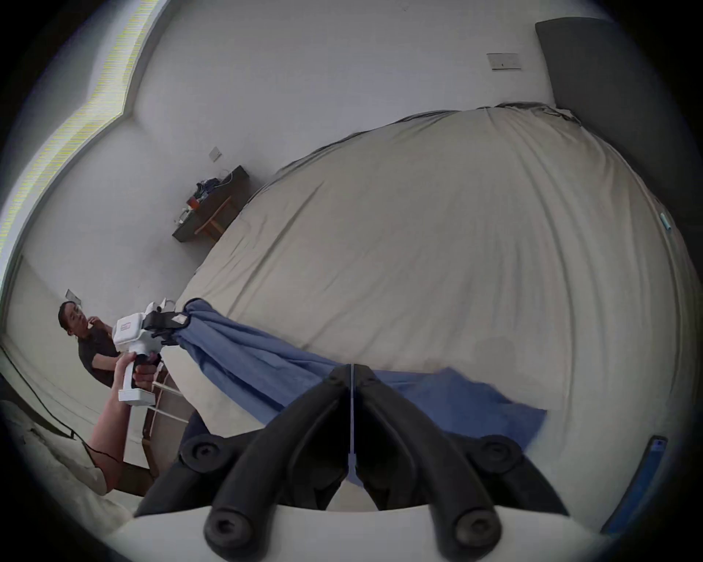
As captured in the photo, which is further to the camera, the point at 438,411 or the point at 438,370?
the point at 438,370

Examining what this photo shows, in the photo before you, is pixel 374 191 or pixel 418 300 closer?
pixel 418 300

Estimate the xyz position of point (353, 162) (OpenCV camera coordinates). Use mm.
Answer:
(11, -486, 763)

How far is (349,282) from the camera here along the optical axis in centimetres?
38.7

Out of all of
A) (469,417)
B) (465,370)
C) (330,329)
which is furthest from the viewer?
(330,329)

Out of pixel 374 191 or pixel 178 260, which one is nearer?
pixel 374 191

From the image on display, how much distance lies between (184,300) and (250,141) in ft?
4.063

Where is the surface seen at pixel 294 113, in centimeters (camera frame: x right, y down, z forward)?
(-36.1, -107.1, 101.3)

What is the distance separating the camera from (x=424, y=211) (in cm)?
40.7

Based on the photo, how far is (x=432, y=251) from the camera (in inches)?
13.40

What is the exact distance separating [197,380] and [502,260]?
2.441 ft

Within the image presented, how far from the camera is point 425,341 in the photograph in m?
0.261

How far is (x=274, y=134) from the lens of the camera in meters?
1.172

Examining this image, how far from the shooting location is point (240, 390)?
0.264 m

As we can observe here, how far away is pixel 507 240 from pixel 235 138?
6.070 ft

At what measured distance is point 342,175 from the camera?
2.374 feet

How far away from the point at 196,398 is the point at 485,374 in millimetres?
638

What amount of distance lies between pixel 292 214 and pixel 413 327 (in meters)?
0.603

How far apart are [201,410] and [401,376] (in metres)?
0.494

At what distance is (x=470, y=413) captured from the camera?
17.3cm

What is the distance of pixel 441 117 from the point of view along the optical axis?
2.436 feet

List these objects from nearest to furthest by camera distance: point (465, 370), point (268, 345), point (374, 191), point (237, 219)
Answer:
point (465, 370) < point (268, 345) < point (374, 191) < point (237, 219)

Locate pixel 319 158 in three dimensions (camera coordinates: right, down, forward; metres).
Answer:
(-0.182, -0.704, 1.055)
